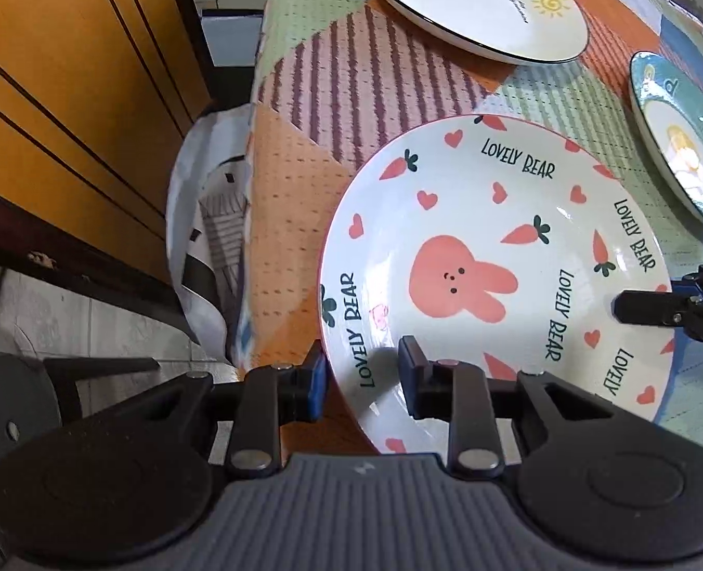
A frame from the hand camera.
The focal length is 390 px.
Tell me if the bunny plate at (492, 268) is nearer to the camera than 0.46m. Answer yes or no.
yes
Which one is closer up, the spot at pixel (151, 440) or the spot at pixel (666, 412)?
spot at pixel (151, 440)
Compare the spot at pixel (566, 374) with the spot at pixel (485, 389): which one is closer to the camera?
spot at pixel (485, 389)
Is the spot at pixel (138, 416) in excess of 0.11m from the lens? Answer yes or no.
no
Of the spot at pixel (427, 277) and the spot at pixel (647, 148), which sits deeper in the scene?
spot at pixel (647, 148)
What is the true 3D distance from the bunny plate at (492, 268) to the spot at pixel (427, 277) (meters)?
0.036
